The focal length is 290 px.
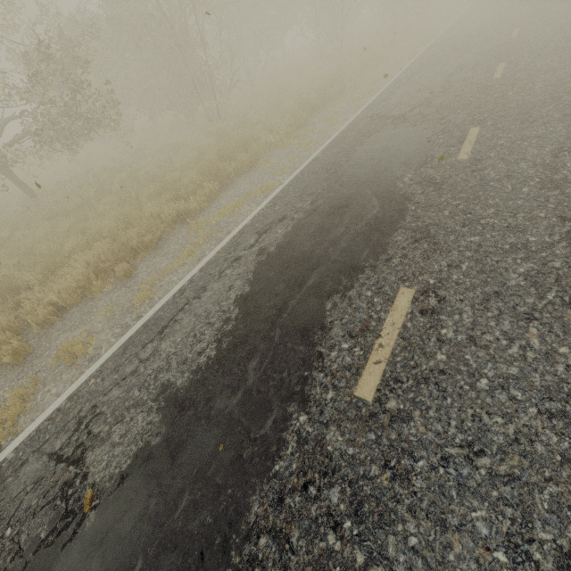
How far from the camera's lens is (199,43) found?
15711 mm

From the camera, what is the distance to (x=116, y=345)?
4367 millimetres

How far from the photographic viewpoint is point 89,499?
3.31 ft

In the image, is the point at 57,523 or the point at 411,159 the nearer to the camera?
the point at 57,523

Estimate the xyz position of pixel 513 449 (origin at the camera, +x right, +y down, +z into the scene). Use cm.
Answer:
(171, 123, 214)

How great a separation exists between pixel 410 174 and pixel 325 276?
3.01m

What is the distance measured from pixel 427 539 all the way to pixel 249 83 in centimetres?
2601

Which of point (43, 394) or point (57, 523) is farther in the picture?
point (43, 394)

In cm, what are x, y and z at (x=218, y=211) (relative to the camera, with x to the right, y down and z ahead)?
(-164, -179, 696)

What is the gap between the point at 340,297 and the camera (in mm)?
3674

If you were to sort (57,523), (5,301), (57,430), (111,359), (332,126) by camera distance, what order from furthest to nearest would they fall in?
1. (332,126)
2. (5,301)
3. (111,359)
4. (57,430)
5. (57,523)

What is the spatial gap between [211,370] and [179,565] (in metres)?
1.67

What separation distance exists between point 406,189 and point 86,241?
7.80 m

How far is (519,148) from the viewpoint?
5.05 m

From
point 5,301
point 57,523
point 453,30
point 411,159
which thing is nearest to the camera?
point 57,523

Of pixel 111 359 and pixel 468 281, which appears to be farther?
pixel 111 359

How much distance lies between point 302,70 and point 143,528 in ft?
71.3

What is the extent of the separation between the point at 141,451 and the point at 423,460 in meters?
2.67

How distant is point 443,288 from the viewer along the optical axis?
3334 mm

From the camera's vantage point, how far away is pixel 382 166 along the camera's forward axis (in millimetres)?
5988

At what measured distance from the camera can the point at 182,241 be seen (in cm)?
660

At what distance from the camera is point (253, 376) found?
10.5 ft

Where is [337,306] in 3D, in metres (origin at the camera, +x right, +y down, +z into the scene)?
(0.65, 0.26, 3.58)
